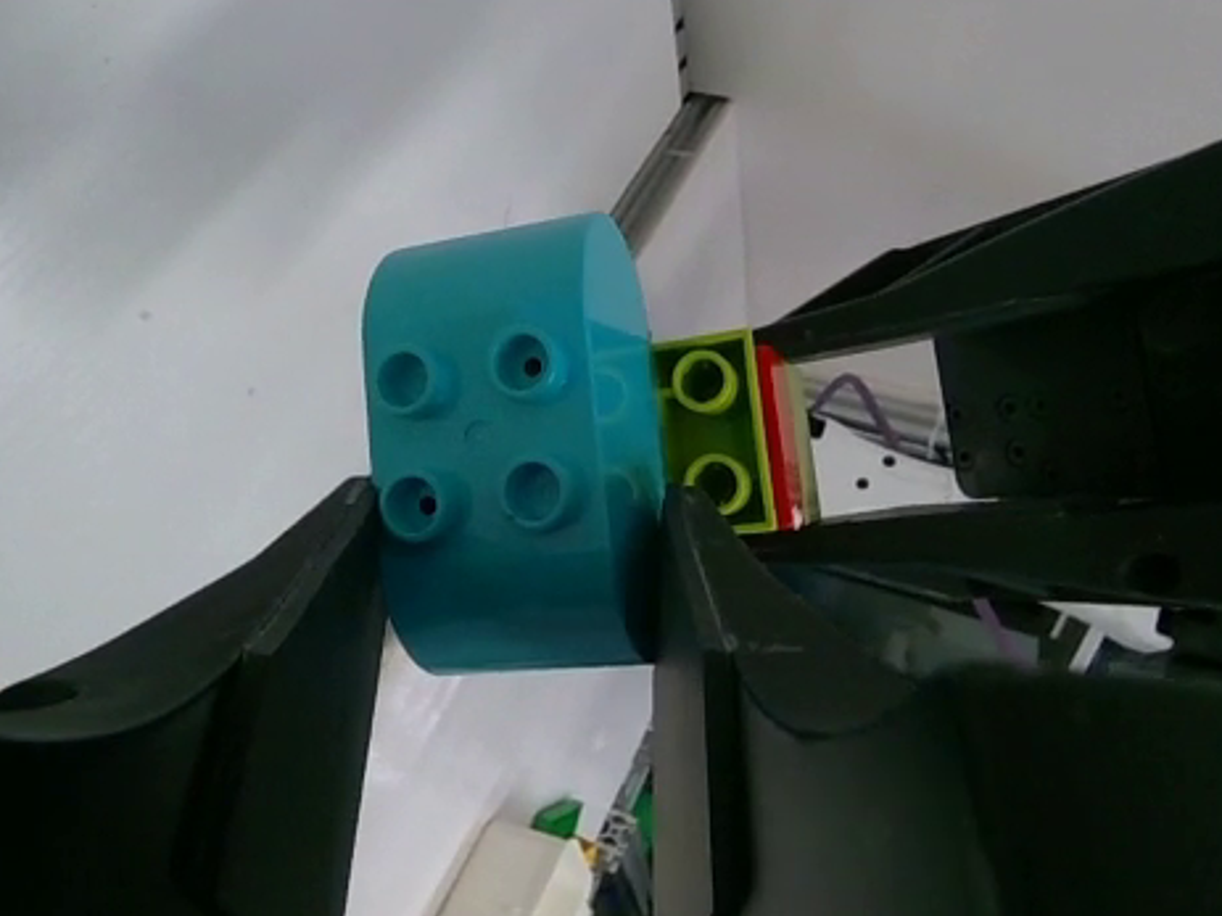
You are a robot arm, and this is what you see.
Quick one: the lime green brick near (708,376) or the cyan lego near (508,355), which is farther out from the camera?
Answer: The lime green brick.
Can I get the width of the cyan lego near (508,355), in centimeters? A rough figure will do.
Answer: 4 cm.
